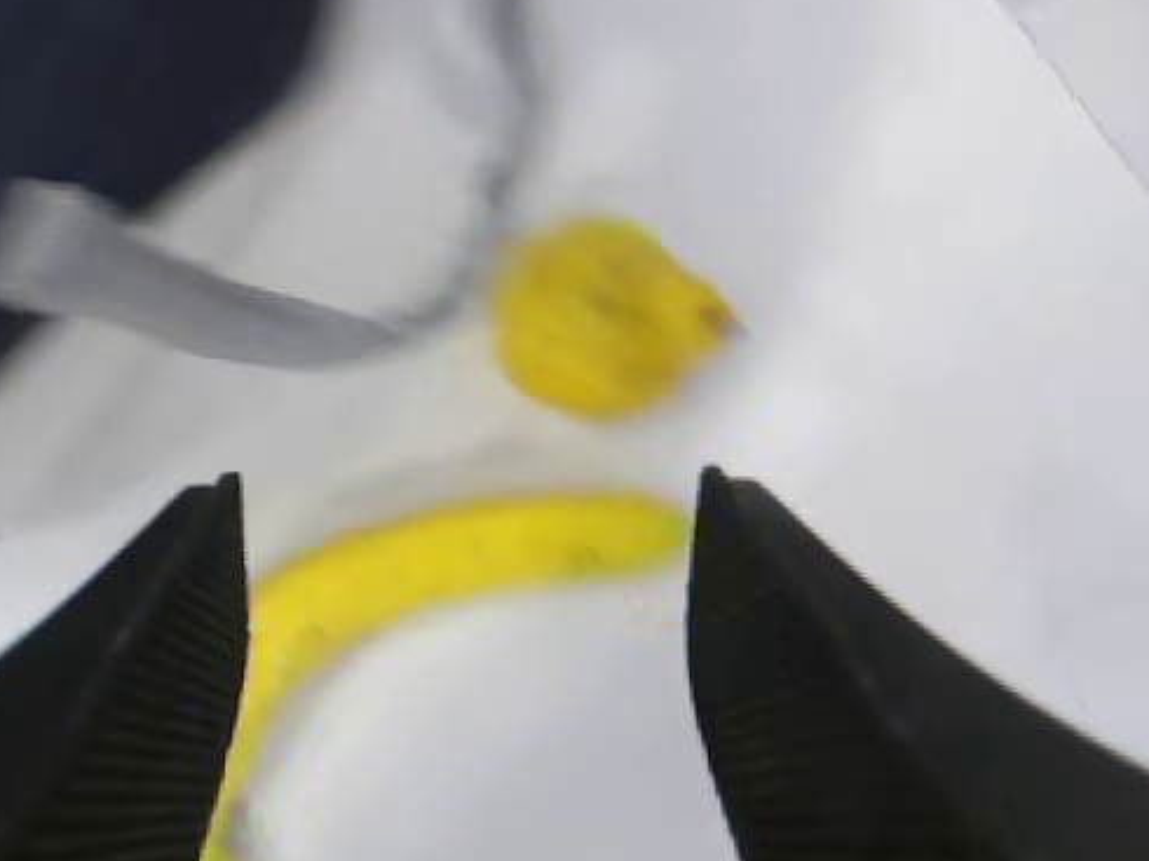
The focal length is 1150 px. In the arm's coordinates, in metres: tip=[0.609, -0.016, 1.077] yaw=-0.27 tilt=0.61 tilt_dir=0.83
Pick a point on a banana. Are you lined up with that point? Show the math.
Banana: pixel (453, 557)
Where the gripper would land if it went straight down: (203, 484)
Offset right in the picture ≈ 0.082 m
Offset up in the picture ≈ -0.025 m
Picture right, in the arm's axes = (cos(yaw), sin(yaw)) = (cos(-0.27), sin(-0.27)) = (0.964, -0.267)
Picture up, in the arm's axes = (-sin(yaw), cos(yaw)) = (0.267, 0.964)
Move = offset right · picture right + offset up · picture up = 0.082 · (0.964, -0.267) + (-0.025) · (0.267, 0.964) = (0.072, -0.046) m
Target = tip + move = (0.609, -0.016) + (0.072, -0.046) = (0.681, -0.062) m
Distance to move = √(0.072² + (-0.046)²) = 0.085 m
Lined up (within 0.02 m)? 0.085 ≥ 0.02, so no
